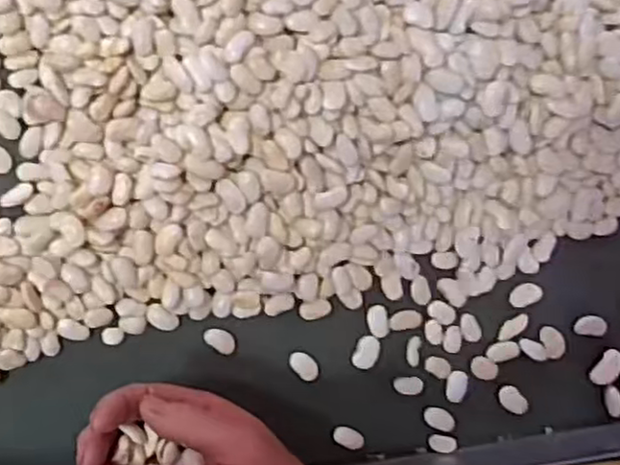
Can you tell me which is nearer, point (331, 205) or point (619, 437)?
point (331, 205)

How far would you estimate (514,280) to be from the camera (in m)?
0.489

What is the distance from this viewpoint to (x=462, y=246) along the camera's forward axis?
0.474m

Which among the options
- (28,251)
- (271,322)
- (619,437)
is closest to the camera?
(28,251)

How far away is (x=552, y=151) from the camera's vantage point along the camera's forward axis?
480 mm

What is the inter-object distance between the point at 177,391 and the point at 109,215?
11.5 centimetres

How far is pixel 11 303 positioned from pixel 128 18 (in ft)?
0.583

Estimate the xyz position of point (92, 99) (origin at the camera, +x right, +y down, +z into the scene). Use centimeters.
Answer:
(-12.6, -7.7, 40.3)

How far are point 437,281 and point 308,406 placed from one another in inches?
4.51

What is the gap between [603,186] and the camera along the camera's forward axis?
50.2 centimetres

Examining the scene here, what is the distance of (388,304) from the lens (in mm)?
466

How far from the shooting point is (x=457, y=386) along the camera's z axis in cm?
47.7

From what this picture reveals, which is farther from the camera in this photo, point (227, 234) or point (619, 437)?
point (619, 437)

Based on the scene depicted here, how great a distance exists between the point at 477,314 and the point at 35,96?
12.02 inches

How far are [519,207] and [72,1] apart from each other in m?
0.296

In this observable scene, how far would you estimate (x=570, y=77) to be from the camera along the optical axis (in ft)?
1.538

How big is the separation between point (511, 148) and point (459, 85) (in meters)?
0.056

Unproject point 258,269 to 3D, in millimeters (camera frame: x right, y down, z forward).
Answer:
(-33, 23, 432)

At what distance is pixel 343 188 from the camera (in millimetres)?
433

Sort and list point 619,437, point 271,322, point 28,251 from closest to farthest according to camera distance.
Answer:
1. point 28,251
2. point 271,322
3. point 619,437

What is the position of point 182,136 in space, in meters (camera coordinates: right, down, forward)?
(-0.074, -0.054, 0.405)

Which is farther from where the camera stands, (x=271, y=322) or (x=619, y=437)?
(x=619, y=437)

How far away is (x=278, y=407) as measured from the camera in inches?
17.55
